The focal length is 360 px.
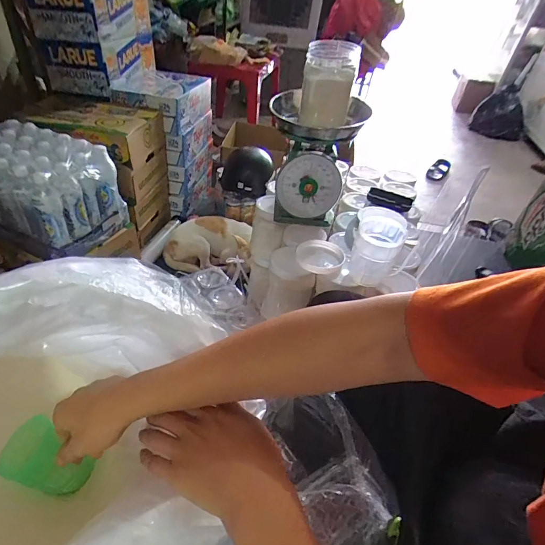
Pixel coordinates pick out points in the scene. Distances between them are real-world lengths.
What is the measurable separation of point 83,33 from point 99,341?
117.1 centimetres

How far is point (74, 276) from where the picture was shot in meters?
0.298

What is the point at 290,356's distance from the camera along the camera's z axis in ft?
0.992

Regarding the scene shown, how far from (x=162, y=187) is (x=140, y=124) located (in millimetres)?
304

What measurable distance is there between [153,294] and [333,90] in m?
0.562

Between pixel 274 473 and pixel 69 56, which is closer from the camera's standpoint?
pixel 274 473

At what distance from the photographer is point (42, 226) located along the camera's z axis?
0.841 metres

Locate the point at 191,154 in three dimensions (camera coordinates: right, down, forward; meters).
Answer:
(-0.323, -0.459, 1.415)

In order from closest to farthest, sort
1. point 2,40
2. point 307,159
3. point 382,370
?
point 382,370 < point 307,159 < point 2,40

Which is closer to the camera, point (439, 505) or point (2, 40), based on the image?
point (439, 505)

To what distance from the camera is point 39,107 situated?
133.6cm

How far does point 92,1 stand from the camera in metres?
1.102

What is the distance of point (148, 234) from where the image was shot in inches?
53.45

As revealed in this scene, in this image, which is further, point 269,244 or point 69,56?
point 69,56

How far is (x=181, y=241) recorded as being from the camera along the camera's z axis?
126.0cm

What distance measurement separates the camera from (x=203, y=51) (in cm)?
211.0

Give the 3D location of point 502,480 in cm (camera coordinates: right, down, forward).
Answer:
(24.7, 22.7, 39.6)

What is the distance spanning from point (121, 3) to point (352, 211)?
107.9 centimetres

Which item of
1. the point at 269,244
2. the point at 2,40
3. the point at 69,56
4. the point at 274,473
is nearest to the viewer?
the point at 274,473

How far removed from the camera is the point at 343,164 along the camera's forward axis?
1.115m

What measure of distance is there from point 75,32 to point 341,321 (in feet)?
4.363

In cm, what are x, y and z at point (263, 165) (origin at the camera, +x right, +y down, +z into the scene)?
(-4.4, -43.9, 152.2)

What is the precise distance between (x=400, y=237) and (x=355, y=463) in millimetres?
404
